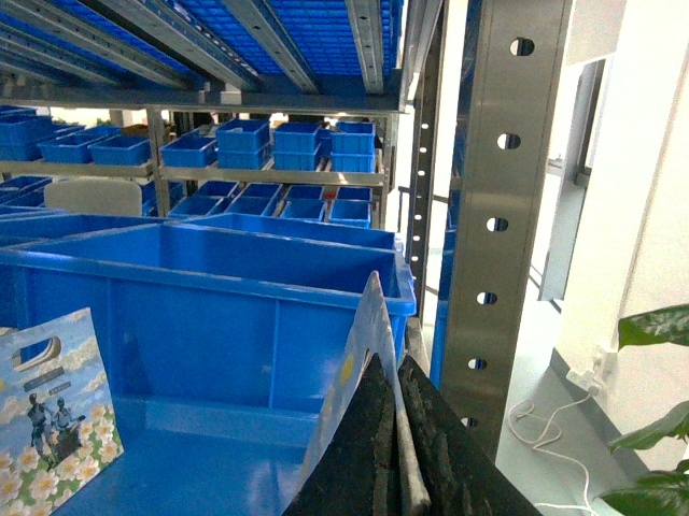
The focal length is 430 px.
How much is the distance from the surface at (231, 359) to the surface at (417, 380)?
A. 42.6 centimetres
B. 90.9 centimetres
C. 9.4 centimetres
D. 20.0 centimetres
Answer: A
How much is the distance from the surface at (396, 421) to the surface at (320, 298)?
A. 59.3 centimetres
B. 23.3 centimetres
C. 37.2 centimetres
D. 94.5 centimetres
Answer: C
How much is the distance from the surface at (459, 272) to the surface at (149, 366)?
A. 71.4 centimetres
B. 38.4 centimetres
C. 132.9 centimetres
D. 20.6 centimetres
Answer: B
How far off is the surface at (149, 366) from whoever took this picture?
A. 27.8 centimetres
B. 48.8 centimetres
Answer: B
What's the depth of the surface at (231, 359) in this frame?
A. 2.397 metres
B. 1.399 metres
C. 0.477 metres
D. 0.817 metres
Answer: C
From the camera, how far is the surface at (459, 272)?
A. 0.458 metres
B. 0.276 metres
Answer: B
